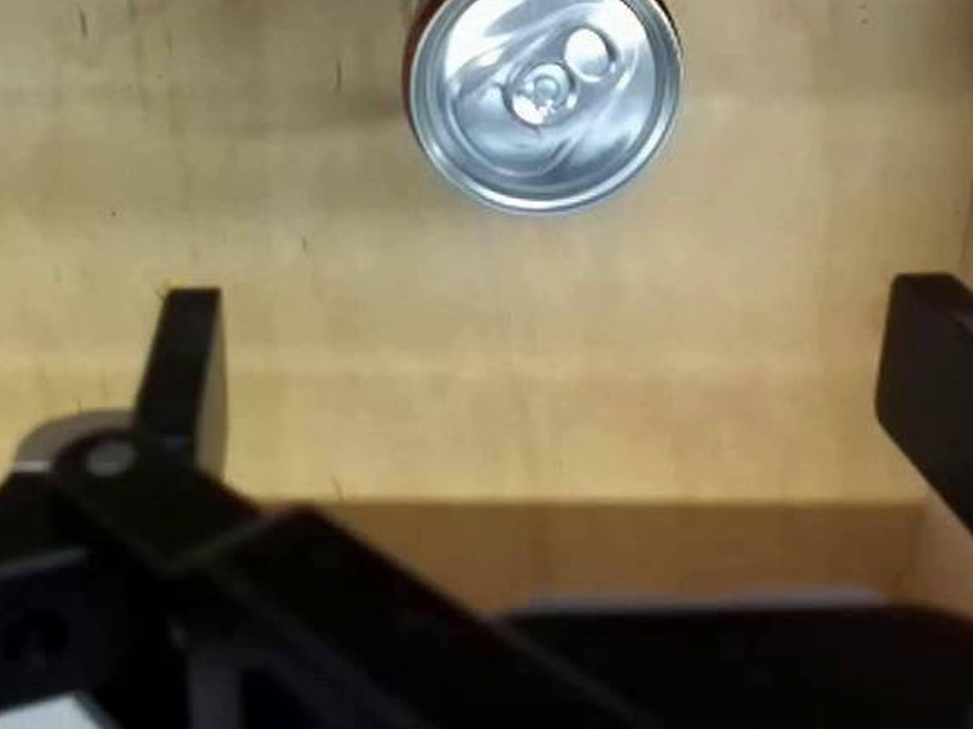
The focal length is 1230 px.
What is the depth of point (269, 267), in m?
0.38
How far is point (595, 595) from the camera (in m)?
0.41
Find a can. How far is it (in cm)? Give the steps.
Pixel: (541, 47)
Edges: (406, 53), (680, 58)
Span in pixels = √((680 − 406)² + (58 − 53)²) = 274 px
Actual span ≈ 5.4 cm
Depth = focal length × actual span ÷ span in pixels = 1230 × 5.4 ÷ 274 = 24.2 cm
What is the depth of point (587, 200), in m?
0.25
